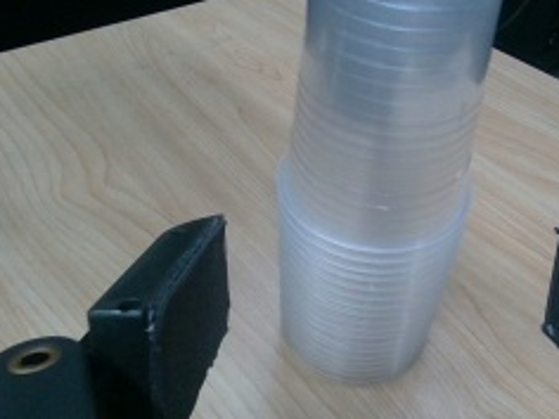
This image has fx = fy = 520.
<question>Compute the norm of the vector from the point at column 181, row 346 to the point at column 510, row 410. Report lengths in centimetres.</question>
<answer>That's roughly 18.9 centimetres.</answer>
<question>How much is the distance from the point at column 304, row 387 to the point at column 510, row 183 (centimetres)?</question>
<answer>Straight line: 19.7 centimetres.</answer>
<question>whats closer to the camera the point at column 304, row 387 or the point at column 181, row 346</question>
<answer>Looks like the point at column 181, row 346.</answer>
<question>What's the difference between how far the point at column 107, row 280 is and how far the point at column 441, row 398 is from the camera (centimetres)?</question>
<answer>By about 5.2 centimetres.</answer>
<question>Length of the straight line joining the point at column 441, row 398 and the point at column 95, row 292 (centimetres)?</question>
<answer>Best guess: 17.3 centimetres.</answer>
